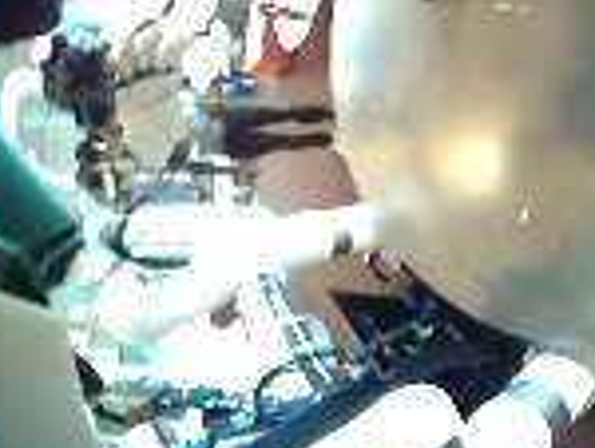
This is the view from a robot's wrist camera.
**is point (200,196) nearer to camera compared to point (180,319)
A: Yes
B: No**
B

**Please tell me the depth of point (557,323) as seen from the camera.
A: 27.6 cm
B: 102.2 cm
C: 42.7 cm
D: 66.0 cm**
A

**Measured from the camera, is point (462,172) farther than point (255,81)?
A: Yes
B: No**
B

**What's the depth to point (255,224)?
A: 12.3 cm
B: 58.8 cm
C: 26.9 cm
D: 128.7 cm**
B

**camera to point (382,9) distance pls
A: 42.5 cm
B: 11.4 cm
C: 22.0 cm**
A

